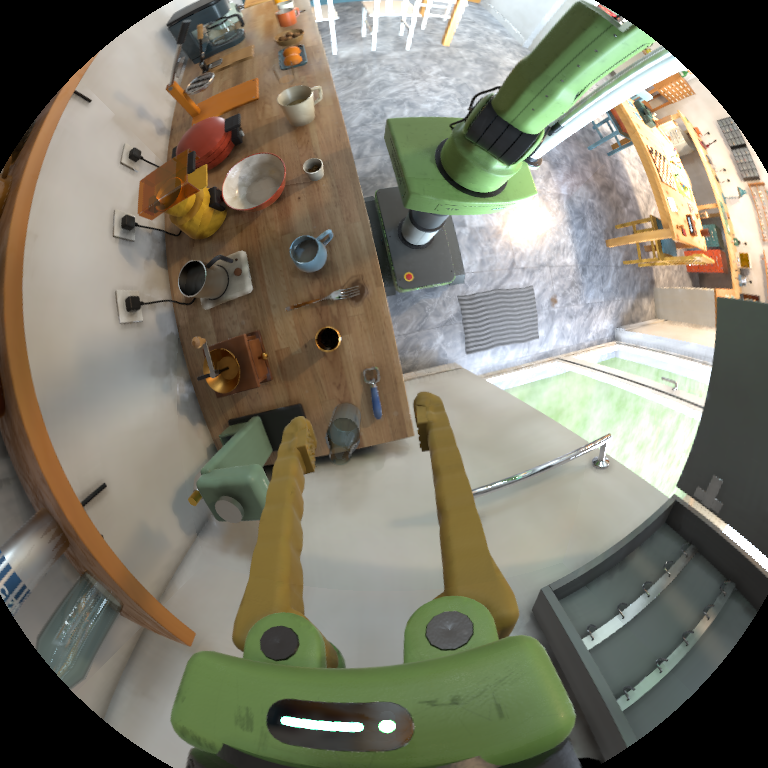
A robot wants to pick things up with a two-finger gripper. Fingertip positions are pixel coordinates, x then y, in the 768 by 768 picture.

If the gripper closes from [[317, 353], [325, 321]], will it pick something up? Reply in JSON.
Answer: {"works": true}

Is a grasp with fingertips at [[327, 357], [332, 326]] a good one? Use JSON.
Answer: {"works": true}

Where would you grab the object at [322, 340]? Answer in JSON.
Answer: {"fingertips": [[319, 325], [335, 352]]}

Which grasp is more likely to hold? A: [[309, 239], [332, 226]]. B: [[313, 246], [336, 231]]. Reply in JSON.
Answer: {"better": "B", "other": "slips"}

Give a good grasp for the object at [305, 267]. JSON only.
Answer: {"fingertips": [[309, 247], [332, 259]]}

